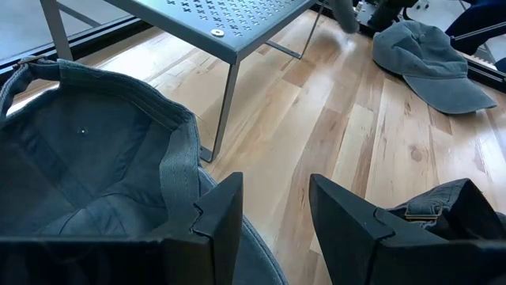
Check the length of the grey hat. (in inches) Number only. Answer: 9.8
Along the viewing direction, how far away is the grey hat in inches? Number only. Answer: 21.3
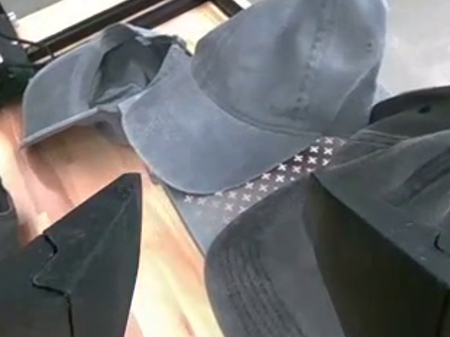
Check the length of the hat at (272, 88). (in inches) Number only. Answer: 8.3
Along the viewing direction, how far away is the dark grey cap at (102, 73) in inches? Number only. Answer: 26.8
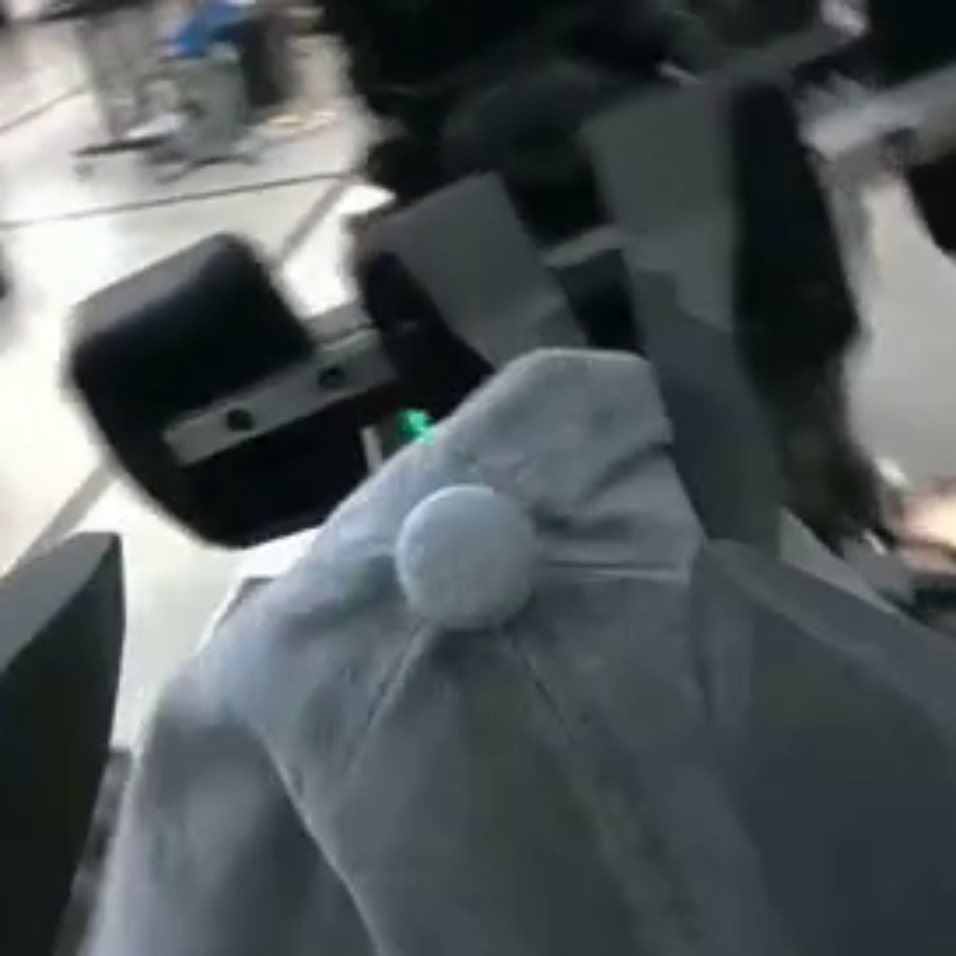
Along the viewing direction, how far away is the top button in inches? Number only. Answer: 5.1
